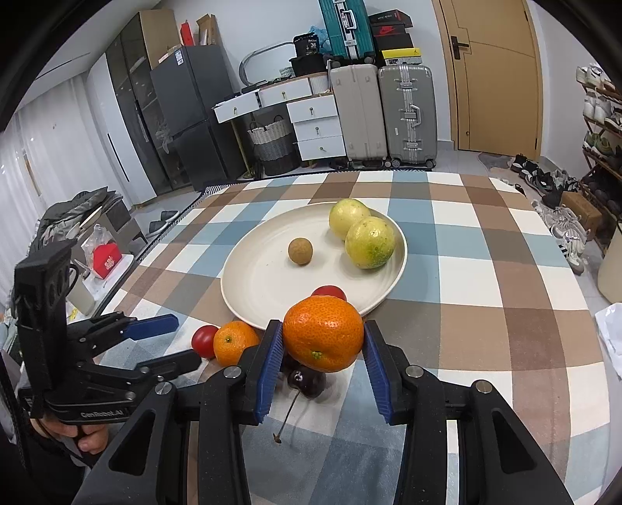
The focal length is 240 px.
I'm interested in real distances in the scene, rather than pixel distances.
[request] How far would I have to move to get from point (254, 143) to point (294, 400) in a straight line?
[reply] 226.2 centimetres.
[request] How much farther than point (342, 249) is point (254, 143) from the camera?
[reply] 164.6 centimetres.
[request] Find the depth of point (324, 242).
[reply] 31.3 centimetres.
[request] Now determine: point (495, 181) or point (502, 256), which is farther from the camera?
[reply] Point (495, 181).
